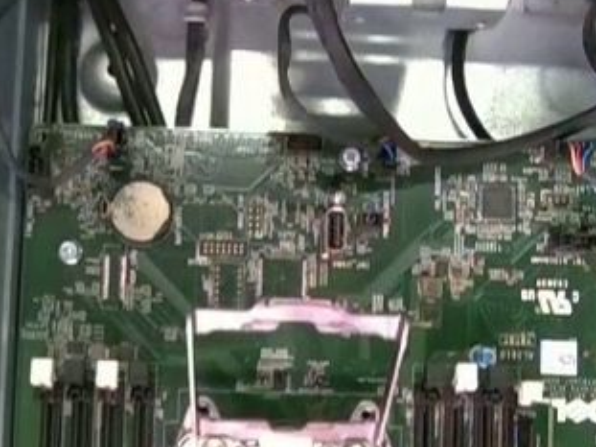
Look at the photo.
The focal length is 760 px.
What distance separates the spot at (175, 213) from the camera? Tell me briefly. 26 cm or so.
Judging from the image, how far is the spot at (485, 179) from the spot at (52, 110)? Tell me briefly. Roughly 16 cm in a straight line.
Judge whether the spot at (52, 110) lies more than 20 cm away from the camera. yep
